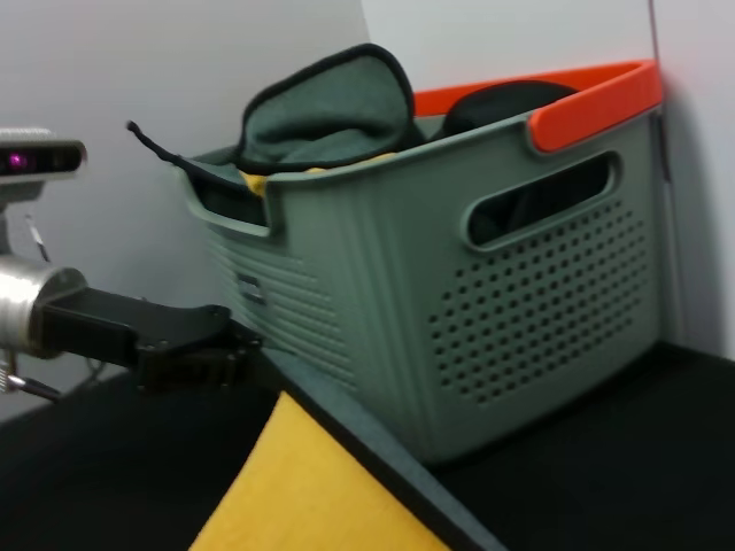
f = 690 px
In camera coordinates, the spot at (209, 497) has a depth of 443 mm.
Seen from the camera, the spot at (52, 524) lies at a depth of 453 mm.
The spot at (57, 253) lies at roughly 658 mm from the camera.
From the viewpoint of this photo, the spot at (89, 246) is 670 mm away.
